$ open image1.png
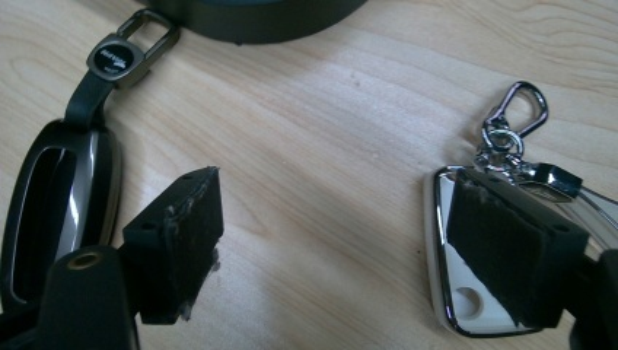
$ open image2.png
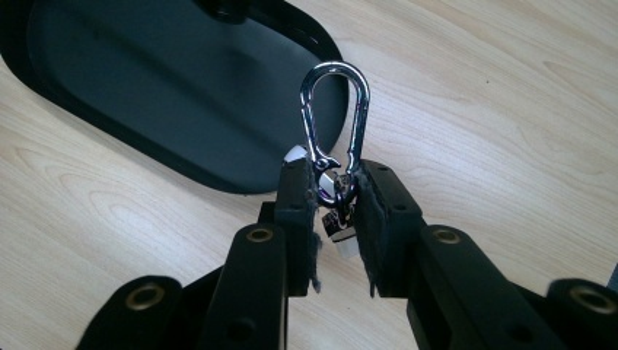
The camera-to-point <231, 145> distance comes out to 26 cm.
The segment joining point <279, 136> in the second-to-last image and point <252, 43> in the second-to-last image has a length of 5 cm.
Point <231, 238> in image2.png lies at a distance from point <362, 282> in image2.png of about 11 cm.
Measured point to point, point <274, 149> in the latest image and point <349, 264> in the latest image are 11 cm apart.
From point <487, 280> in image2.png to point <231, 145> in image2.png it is 23 cm.
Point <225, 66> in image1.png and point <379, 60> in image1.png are 7 cm apart.
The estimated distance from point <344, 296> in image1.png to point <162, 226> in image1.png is 9 cm.
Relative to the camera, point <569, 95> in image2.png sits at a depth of 27 cm.
